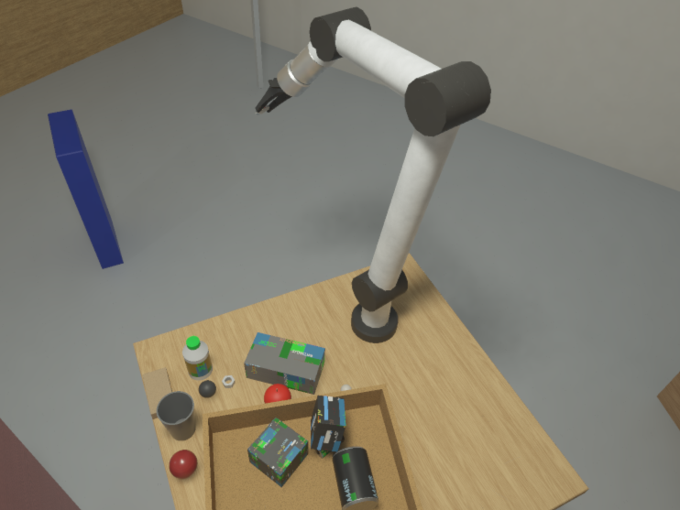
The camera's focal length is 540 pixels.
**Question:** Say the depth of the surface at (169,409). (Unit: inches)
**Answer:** 45.6

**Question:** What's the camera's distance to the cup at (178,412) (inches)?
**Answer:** 46.5

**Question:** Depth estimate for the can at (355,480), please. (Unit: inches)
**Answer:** 41.4

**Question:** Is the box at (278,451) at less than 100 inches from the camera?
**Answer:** Yep.

